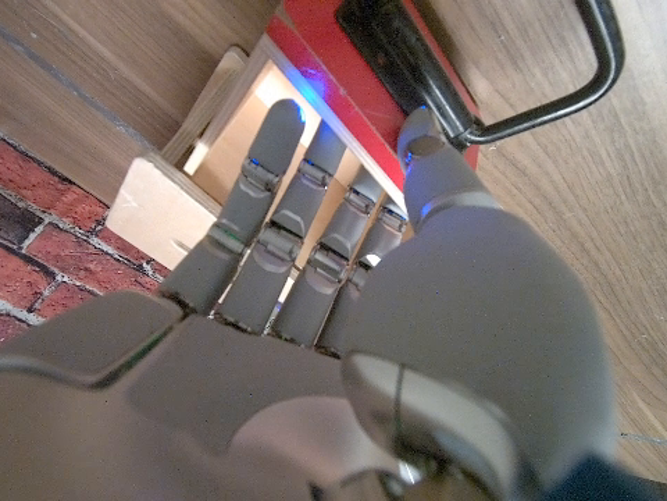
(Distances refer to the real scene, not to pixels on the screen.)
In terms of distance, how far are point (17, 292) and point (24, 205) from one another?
0.126m

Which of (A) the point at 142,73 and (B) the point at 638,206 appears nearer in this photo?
(B) the point at 638,206

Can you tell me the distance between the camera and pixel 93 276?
1.672 ft

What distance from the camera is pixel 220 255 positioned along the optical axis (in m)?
0.106

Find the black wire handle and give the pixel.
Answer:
(560, 107)

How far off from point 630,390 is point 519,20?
0.426 meters

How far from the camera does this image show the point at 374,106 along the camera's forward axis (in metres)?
0.125

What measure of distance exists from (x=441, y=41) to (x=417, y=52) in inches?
2.72

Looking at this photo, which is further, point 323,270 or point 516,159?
point 516,159

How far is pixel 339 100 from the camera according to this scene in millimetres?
120

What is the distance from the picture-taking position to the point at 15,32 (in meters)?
0.293

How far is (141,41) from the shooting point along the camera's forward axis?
9.87 inches

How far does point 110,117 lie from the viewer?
0.341 meters

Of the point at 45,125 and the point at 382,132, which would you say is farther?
the point at 45,125

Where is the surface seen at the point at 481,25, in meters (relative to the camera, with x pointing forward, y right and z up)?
(0.166, 0.076, 0.107)

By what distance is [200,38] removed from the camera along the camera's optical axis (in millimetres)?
230

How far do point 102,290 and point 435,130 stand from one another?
0.595 m

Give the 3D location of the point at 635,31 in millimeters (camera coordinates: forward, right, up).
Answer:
(149, 137, 92)
